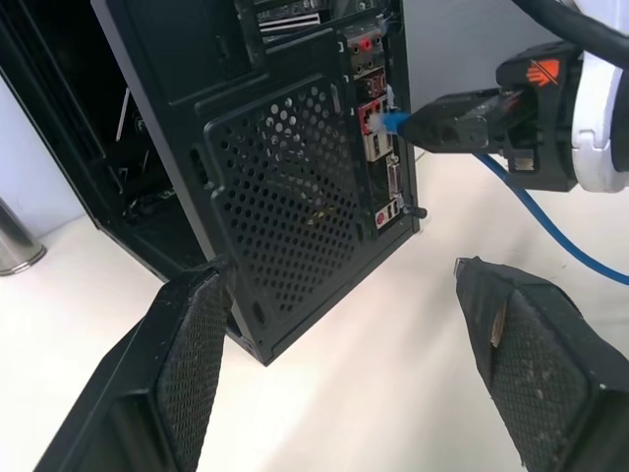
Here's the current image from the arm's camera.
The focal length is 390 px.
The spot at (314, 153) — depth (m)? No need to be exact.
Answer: Roughly 0.25 m.
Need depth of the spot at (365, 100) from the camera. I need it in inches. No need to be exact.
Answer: Roughly 11 in.
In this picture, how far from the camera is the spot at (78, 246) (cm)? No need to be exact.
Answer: Roughly 49 cm.
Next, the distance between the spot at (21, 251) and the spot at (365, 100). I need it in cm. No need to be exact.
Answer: Roughly 45 cm.
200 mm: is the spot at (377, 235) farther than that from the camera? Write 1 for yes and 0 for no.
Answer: 1
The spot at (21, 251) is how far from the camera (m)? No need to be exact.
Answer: Roughly 0.46 m.
